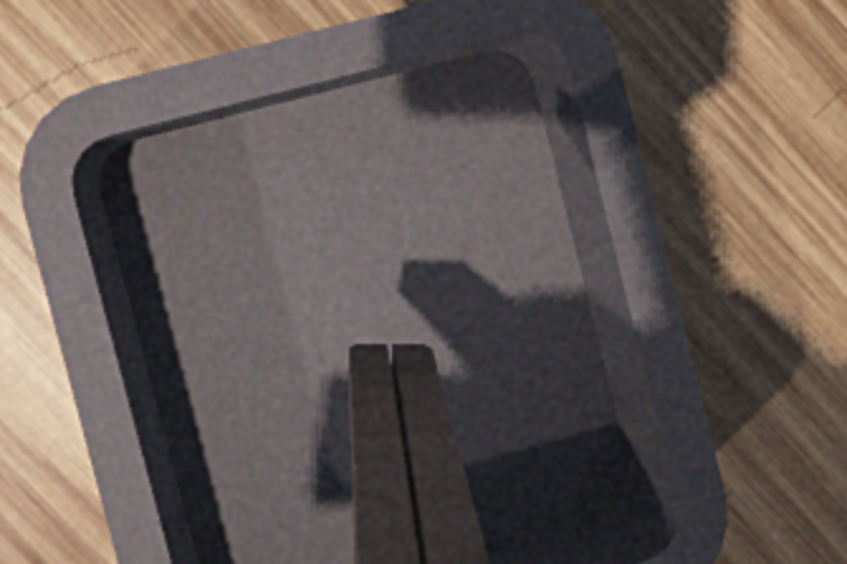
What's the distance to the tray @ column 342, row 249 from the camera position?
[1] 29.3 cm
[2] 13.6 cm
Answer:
2
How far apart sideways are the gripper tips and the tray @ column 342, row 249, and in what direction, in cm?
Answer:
0.5 cm left
